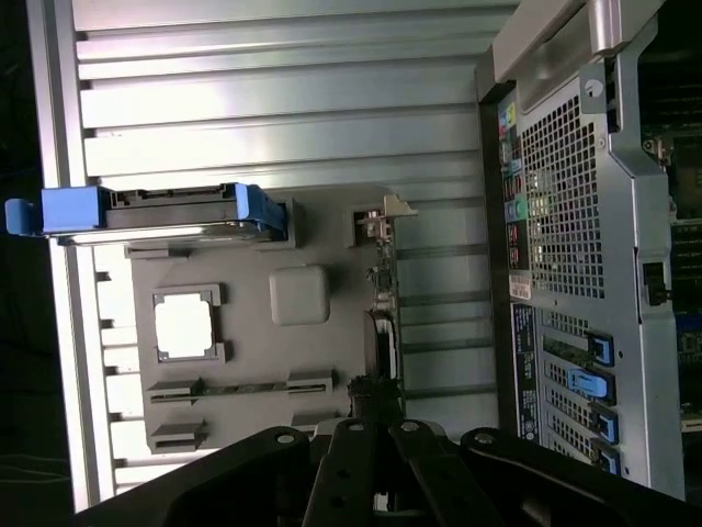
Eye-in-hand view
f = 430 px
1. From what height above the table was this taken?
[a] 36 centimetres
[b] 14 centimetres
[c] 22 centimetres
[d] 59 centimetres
a
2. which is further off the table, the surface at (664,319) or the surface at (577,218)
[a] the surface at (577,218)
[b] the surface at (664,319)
b
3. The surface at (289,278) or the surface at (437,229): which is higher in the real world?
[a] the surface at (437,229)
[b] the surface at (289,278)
b
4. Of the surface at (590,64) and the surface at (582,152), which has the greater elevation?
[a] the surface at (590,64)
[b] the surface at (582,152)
a
